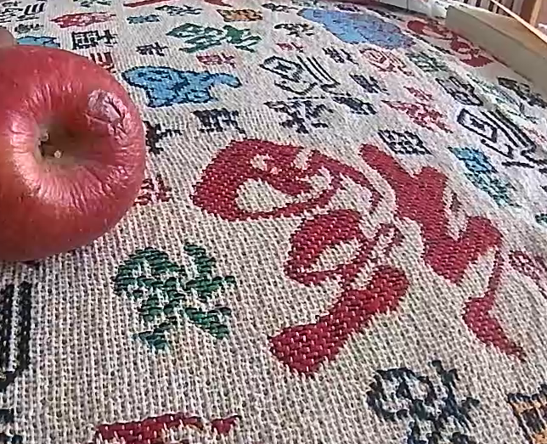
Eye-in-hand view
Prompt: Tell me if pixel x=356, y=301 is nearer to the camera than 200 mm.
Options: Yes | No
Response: Yes

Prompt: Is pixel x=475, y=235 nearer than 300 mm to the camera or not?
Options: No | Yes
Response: Yes

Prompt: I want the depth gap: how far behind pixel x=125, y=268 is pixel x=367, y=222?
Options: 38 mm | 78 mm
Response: 38 mm

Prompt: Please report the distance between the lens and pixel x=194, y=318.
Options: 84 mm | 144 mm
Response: 144 mm

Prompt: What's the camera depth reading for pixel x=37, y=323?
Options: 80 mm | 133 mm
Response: 133 mm

